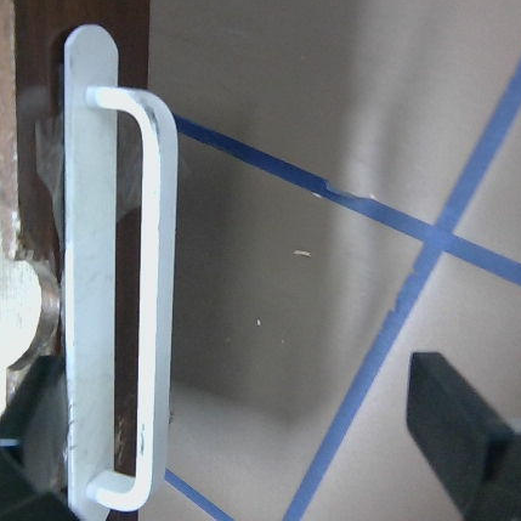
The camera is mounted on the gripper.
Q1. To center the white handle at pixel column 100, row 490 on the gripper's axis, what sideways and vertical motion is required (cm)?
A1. 5.0 left / 7.6 down

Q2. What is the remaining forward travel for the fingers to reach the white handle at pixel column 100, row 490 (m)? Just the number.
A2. 0.048

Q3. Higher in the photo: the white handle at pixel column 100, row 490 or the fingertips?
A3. the fingertips

